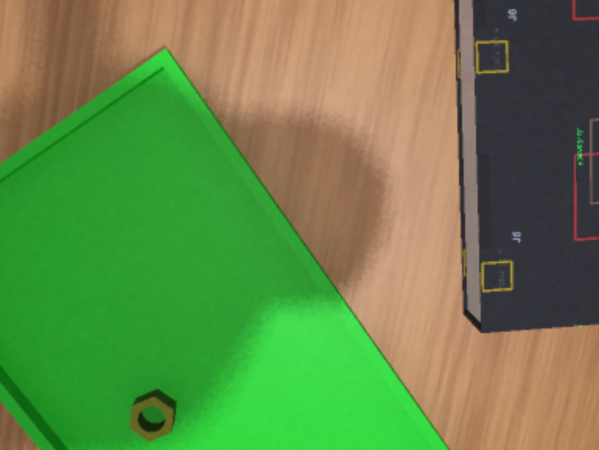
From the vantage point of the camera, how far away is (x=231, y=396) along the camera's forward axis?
344 mm

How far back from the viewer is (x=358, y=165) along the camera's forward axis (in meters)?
0.333

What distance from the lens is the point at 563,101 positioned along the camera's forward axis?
298 millimetres

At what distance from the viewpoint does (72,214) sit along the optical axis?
32.9cm

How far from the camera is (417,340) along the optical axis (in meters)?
0.346

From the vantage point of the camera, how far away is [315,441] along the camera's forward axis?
349 millimetres

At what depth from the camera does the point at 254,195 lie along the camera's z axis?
0.321 metres
